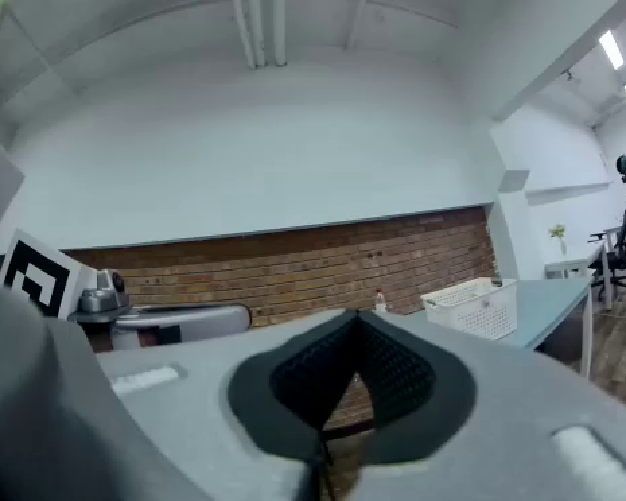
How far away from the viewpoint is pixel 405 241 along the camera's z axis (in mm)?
1314

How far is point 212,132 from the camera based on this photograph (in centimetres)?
118.0

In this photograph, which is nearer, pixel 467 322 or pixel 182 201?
pixel 467 322

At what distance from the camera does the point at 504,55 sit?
0.667 meters

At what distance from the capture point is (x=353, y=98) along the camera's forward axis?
124.4 cm

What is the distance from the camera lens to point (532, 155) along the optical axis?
1289 millimetres

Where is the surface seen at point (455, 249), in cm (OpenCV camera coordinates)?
(107.2, 3.3, 132.4)

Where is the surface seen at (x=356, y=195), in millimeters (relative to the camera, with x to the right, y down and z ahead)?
(257, -329, 1184)

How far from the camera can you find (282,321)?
124.0cm

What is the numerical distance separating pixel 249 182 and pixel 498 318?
139.8 centimetres

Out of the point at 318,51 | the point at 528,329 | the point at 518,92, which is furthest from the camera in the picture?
the point at 318,51

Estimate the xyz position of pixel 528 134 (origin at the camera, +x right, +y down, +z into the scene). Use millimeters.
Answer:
(2538, -1295, 1324)

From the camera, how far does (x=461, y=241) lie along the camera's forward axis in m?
1.332

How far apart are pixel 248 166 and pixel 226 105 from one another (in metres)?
0.542

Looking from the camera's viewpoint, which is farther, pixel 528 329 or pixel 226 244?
pixel 226 244

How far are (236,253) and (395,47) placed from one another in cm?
232.8

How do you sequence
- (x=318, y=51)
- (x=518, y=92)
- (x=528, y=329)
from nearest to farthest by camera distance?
(x=528, y=329)
(x=518, y=92)
(x=318, y=51)

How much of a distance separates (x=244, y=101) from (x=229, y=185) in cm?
64.8

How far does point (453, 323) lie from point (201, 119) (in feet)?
5.955

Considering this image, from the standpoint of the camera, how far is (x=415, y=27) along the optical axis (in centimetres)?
101.4

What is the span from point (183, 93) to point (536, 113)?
167.91 inches

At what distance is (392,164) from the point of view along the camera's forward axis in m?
1.211

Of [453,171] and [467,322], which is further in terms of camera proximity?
[453,171]
